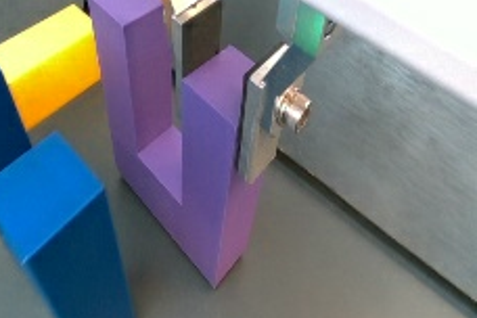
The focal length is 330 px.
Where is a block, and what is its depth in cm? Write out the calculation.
Pixel: (51, 210)
Edges: (36, 282), (113, 232)
Span in pixels = sqrt((113 - 36)^2 + (282 - 232)^2) = 92 px
True span: about 3.0 cm
Distance from the camera = focal length * true span / span in pixels = 330 * 3.0 / 92 = 10.8 cm
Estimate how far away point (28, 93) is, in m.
0.247
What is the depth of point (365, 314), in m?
0.202
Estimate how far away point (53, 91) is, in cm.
26.3
